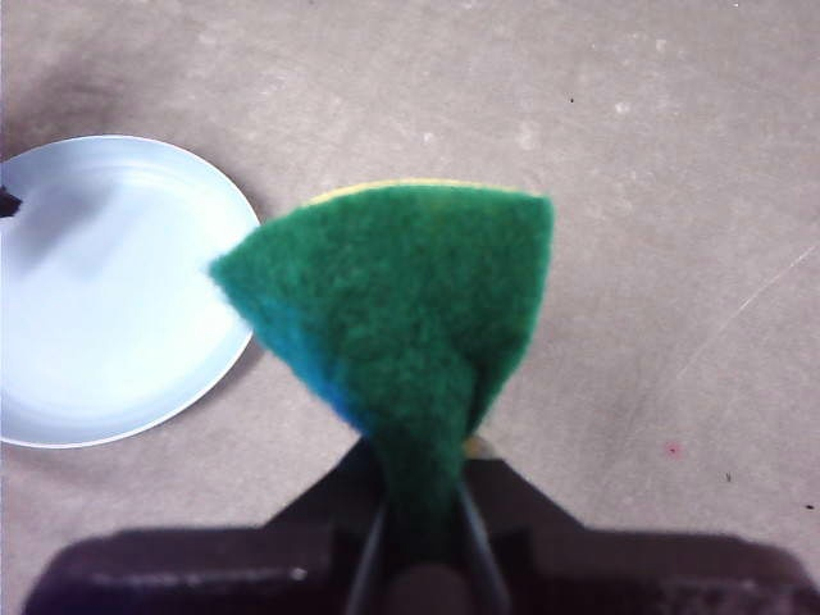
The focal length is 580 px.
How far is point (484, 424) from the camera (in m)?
0.359
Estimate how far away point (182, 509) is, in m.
0.323
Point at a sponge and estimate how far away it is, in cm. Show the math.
Position in the image: (393, 291)
Edges: (329, 404), (547, 248)
Size in the image = √((547 − 329)² + (404 − 248)²) = 268 px
Real size ≈ 4.6 cm
Depth = focal length × real size ÷ size in the image = 580 × 4.6 ÷ 268 = 10.0 cm
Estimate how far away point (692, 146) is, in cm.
46.2
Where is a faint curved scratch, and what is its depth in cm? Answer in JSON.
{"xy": [770, 282], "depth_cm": 42.1}
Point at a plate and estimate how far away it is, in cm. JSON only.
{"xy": [121, 332], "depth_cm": 35.2}
